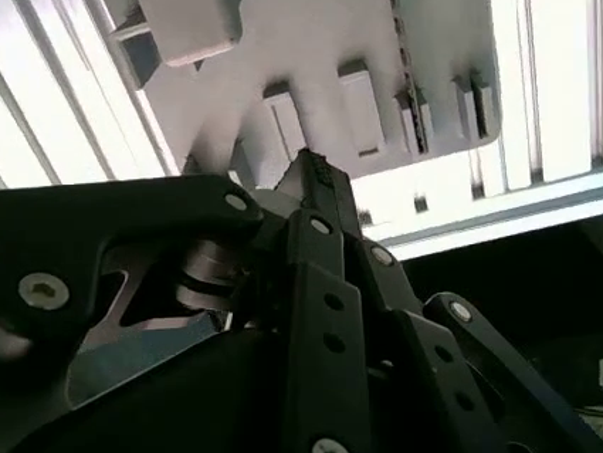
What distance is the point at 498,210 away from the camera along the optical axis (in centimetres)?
40.2

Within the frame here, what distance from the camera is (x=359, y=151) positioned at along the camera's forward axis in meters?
0.36

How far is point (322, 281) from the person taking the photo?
102mm

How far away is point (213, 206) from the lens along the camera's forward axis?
111 millimetres

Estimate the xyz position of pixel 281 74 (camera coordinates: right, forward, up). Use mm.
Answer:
(-12, 340, 92)

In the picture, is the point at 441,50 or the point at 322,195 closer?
the point at 322,195

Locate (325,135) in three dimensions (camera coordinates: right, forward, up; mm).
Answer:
(15, 360, 58)

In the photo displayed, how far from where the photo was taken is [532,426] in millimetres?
105

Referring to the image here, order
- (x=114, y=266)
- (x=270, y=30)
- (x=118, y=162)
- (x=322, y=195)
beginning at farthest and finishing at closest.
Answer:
1. (x=118, y=162)
2. (x=270, y=30)
3. (x=322, y=195)
4. (x=114, y=266)

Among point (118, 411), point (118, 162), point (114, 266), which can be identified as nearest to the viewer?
point (118, 411)

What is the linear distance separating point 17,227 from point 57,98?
1.001 ft

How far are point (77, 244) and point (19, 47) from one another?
30.7 centimetres

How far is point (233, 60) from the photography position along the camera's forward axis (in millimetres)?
335

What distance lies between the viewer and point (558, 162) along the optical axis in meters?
0.38

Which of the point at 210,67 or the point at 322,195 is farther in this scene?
the point at 210,67

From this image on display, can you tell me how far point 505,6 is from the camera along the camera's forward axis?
326mm

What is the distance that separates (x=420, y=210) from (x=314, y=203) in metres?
0.27

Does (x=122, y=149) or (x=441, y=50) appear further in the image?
(x=122, y=149)

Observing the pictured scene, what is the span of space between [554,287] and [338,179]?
1.18 metres

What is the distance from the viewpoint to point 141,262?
101 mm

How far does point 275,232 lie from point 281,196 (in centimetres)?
2.3

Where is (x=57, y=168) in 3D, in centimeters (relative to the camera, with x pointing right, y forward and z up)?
(-16.9, 38.0, 4.0)

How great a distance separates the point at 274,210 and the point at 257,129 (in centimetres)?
23.3
